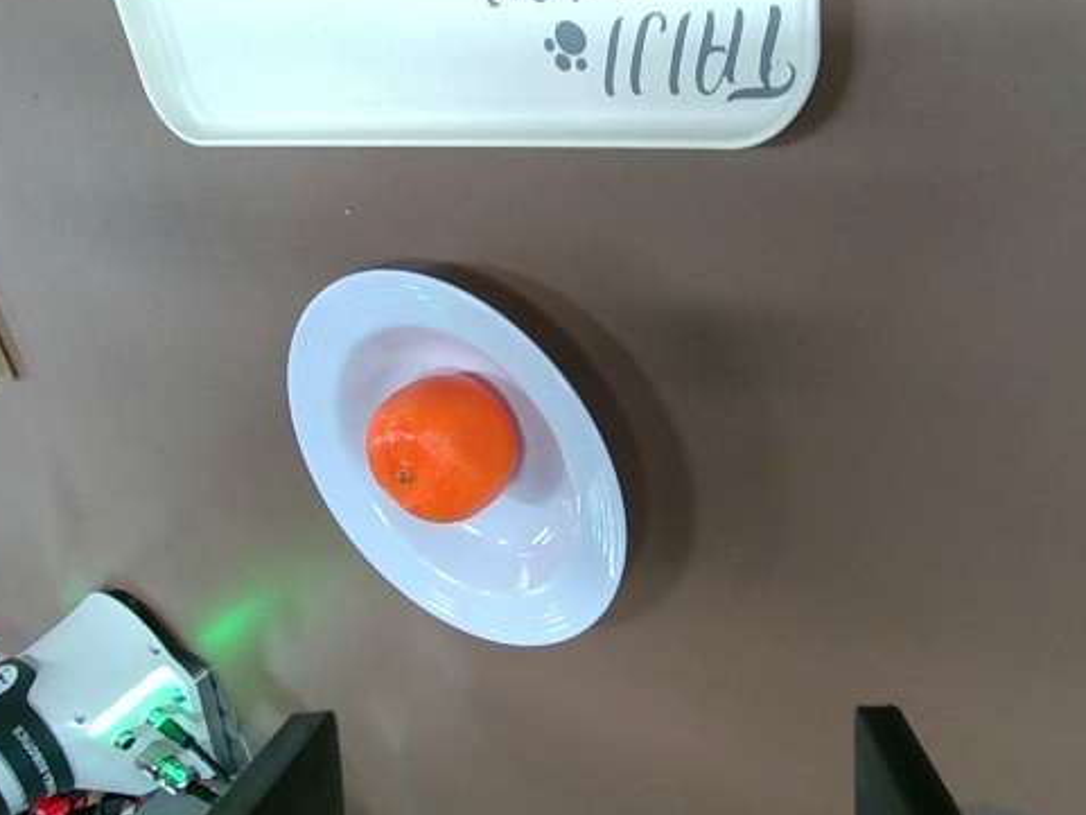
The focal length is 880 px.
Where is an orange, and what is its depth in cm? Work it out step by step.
Location: (443, 443)
Endpoints: (393, 394), (496, 497)
Size in pixels = √((496 − 393)² + (497 − 394)²) = 146 px
Physical size ≈ 7.1 cm
Distance = focal length × physical size / size in pixels = 880 × 7.1 / 146 = 42.8 cm
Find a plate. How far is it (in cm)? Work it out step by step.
Location: (529, 570)
Endpoints: (325, 292), (590, 623)
Size in pixels = √((590 − 325)² + (623 − 292)²) = 424 px
Physical size ≈ 21.3 cm
Distance = focal length × physical size / size in pixels = 880 × 21.3 / 424 = 44.2 cm
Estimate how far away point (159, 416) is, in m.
0.643
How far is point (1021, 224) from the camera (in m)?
0.297
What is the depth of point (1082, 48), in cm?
26.7
